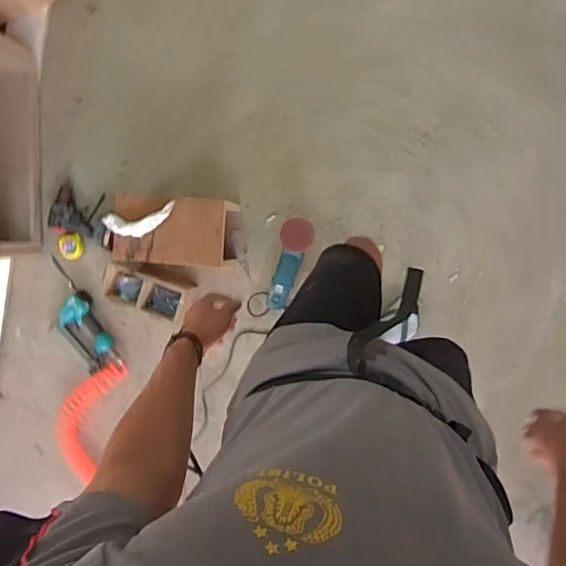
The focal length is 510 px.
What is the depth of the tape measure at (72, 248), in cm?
166.4
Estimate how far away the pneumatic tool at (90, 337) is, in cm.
166.5
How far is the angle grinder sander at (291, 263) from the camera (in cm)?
147.2
